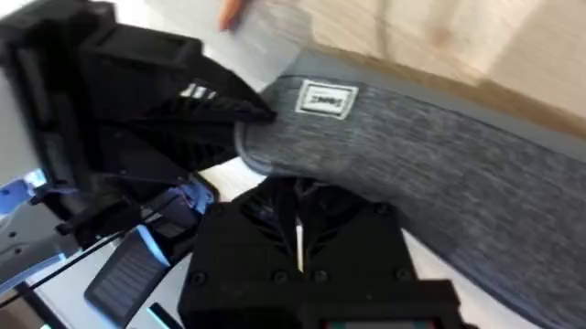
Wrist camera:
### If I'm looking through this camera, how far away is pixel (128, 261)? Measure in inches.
71.3

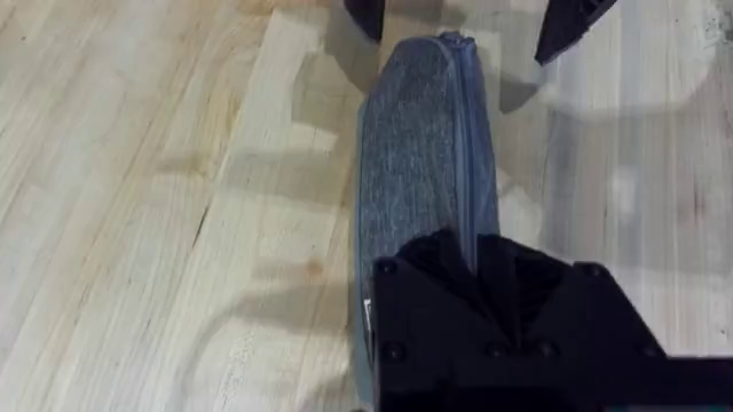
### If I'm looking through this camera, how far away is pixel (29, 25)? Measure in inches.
13.4

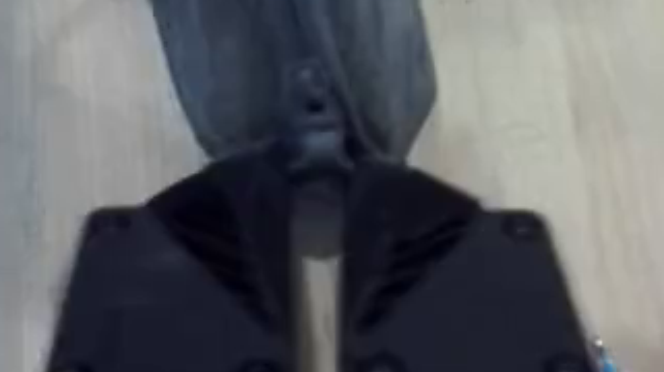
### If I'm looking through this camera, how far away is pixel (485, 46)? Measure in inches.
10.5

